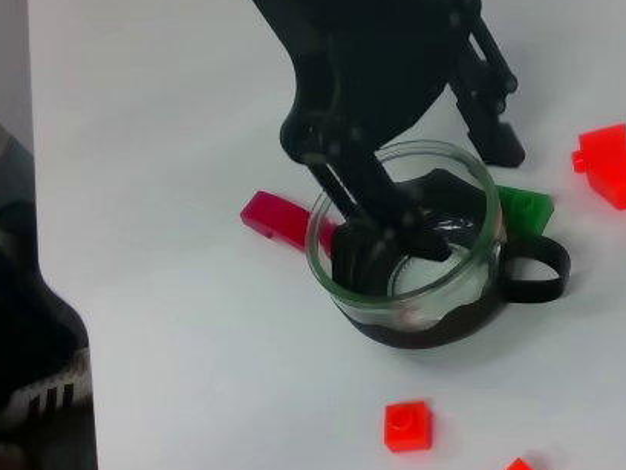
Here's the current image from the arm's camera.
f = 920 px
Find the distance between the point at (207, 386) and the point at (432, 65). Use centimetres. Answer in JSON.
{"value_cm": 16.6}
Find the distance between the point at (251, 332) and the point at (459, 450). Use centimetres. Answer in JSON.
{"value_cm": 11.3}
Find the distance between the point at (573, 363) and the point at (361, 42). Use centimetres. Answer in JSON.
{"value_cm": 13.8}
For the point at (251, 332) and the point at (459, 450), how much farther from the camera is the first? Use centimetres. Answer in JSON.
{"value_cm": 7.2}
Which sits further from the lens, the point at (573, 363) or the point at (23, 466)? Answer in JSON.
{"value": "point at (23, 466)"}
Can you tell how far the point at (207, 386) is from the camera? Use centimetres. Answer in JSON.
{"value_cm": 39.6}
